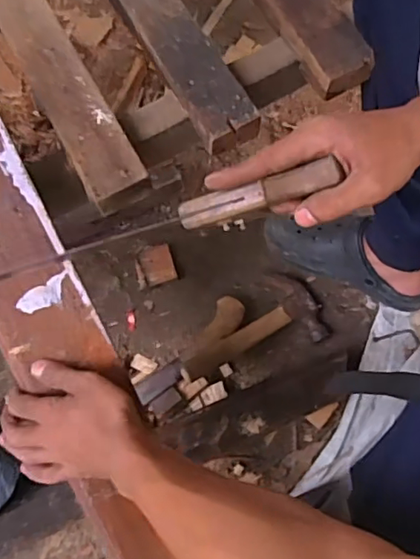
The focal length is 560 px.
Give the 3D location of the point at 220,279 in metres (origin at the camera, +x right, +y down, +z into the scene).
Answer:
(0.020, -0.001, 0.857)

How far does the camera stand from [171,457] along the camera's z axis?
0.417 meters

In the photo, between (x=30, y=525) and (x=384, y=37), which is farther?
(x=30, y=525)

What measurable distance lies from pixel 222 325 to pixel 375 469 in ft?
1.306

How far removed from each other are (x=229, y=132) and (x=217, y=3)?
56.0cm

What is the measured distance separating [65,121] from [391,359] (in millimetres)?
531

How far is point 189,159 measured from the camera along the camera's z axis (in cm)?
86.1

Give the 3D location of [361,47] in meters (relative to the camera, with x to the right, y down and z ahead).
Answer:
(0.163, -0.249, 0.567)

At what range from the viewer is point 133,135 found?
23.15 inches

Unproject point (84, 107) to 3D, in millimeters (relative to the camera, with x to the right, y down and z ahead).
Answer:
(-122, -173, 568)

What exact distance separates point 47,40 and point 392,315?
1.906 ft

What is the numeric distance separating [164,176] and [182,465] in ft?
1.780

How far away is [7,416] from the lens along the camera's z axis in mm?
543

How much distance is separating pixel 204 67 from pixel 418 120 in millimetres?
275

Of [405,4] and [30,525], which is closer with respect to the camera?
[405,4]

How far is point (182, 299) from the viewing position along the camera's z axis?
2.795 ft

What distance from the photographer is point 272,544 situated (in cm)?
30.6

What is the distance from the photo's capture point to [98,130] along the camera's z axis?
1.842ft

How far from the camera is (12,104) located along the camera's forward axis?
0.956m

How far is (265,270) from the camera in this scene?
841mm
